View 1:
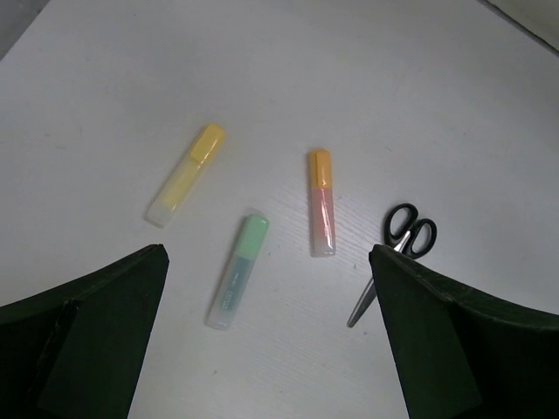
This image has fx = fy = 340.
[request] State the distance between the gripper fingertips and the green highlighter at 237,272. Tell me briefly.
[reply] Estimated at 19.8 cm.
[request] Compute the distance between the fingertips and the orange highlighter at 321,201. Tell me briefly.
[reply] 23.0 cm away.
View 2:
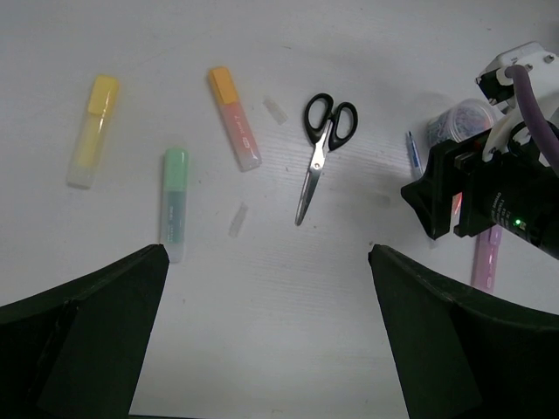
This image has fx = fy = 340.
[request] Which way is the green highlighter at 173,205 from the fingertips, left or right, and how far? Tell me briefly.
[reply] Should be 10.5 cm left.
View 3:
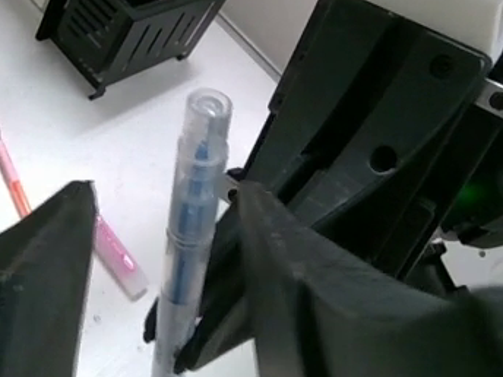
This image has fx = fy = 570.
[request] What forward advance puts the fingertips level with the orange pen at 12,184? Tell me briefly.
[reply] Still 22.0 cm.
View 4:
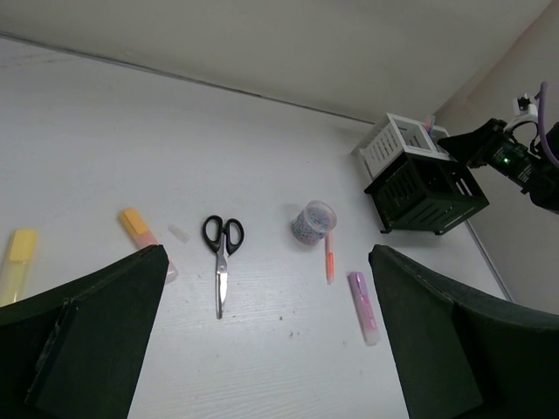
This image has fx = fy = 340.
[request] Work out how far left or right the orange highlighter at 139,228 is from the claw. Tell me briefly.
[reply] Something like 18.3 cm left.
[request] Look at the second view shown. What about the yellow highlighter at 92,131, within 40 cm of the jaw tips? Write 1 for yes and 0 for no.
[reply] 1
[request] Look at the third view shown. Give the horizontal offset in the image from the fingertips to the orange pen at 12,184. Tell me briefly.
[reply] 16.0 cm left or so.
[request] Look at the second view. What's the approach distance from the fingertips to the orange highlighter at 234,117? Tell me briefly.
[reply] It's 23.5 cm.
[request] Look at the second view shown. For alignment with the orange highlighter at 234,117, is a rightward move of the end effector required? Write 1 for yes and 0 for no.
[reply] 0
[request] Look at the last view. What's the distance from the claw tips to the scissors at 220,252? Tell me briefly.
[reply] My estimate: 36.4 cm.
